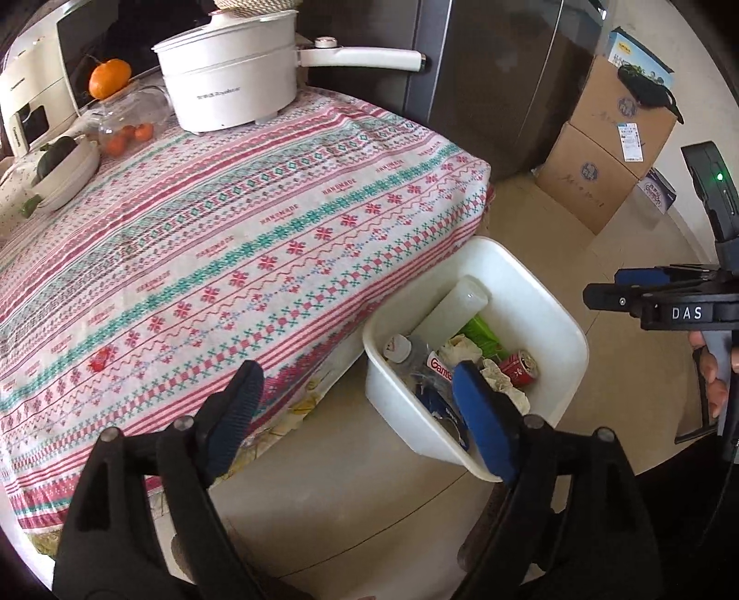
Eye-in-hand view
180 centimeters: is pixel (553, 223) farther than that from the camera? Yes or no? No.
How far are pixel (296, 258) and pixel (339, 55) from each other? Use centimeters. About 35.3 centimeters.
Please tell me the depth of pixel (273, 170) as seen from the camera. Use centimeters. About 30.2 centimeters.
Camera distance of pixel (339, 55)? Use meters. About 0.330 meters.
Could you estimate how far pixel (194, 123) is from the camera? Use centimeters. About 32.1 centimeters.
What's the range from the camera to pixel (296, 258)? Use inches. About 9.4 inches.
